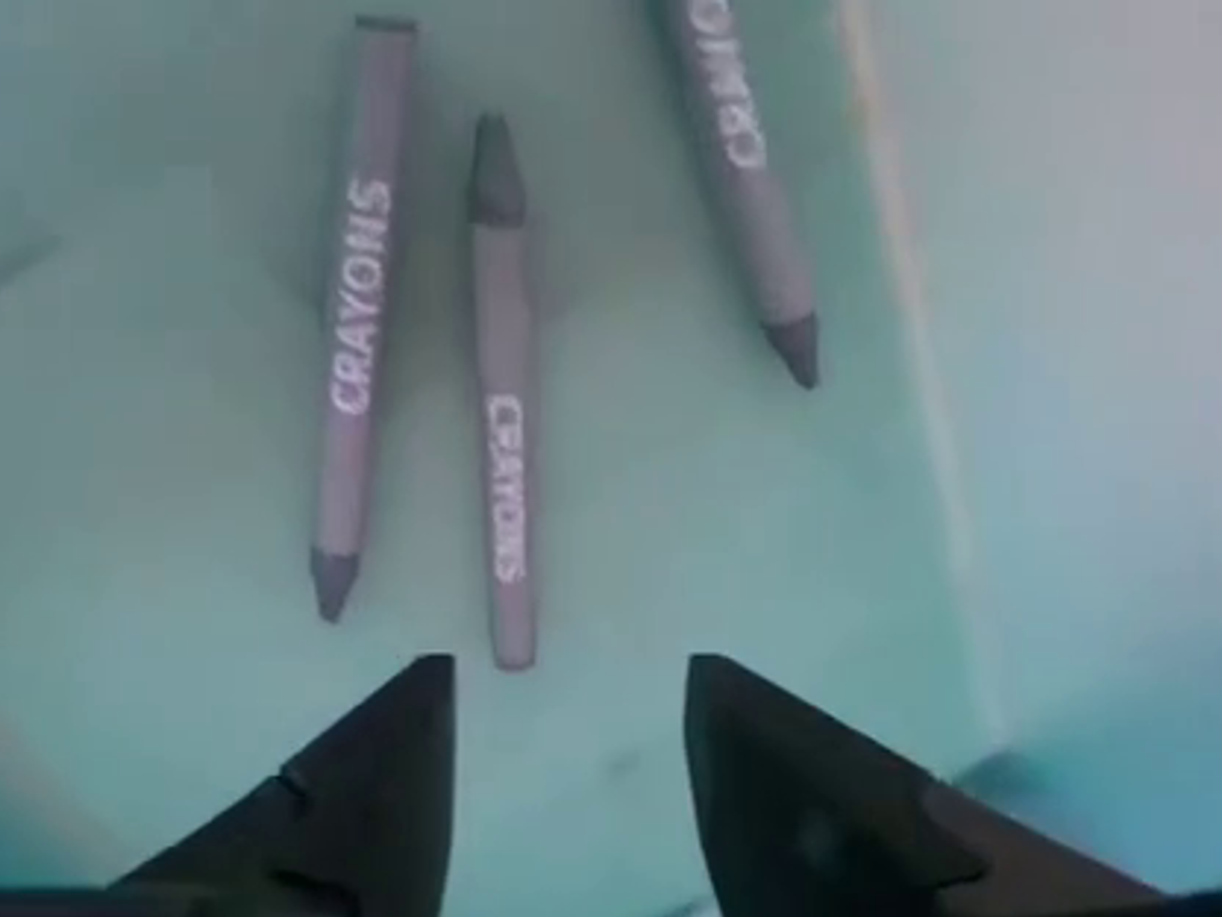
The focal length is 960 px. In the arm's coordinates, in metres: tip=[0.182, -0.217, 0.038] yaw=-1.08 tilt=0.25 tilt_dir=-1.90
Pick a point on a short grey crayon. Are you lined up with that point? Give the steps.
Short grey crayon: at (732, 136)
Spot straight below the gripper: (504, 483)
Gap right in the picture ≈ 0.033 m
Gap up in the picture ≈ 0.053 m
Picture right, in the arm's axes = (cos(yaw), sin(yaw)) = (cos(-1.08), sin(-1.08)) = (0.471, -0.882)
Picture up, in the arm's axes = (-sin(yaw), cos(yaw)) = (0.882, 0.471)
Move = gap right × picture right + gap up × picture up = 0.033 × (0.471, -0.882) + 0.053 × (0.882, 0.471) = (0.062, -0.004) m
Target = tip + move = (0.182, -0.217) + (0.062, -0.004) = (0.244, -0.221) m
Length of the move = √(0.062² + (-0.004)²) = 0.062 m
Lined up (within 0.02 m)? 0.062 ≥ 0.02, so no
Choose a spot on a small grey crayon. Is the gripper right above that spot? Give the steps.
Small grey crayon: at (497, 189)
Spot straight below the gripper: (504, 483)
Gap right in the picture ≈ -0.001 m
Gap up in the picture ≈ 0.046 m
Picture right, in the arm's axes = (cos(yaw), sin(yaw)) = (cos(-1.08), sin(-1.08)) = (0.471, -0.882)
Picture up, in the arm's axes = (-sin(yaw), cos(yaw)) = (0.882, 0.471)
Move = gap right × picture right + gap up × picture up = -0.001 × (0.471, -0.882) + 0.046 × (0.882, 0.471) = (0.040, 0.023) m
Target = tip + move = (0.182, -0.217) + (0.040, 0.023) = (0.222, -0.194) m
Length of the move = √(0.040² + 0.023²) = 0.046 m
Lined up (within 0.02 m)? 0.046 ≥ 0.02, so no
